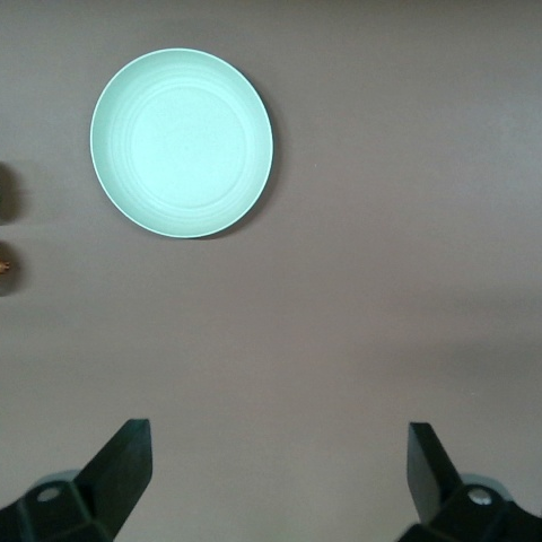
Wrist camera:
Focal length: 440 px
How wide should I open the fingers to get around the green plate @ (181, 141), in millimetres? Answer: Approx. 228 millimetres
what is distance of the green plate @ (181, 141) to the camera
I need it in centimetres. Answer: Approx. 55.5 centimetres
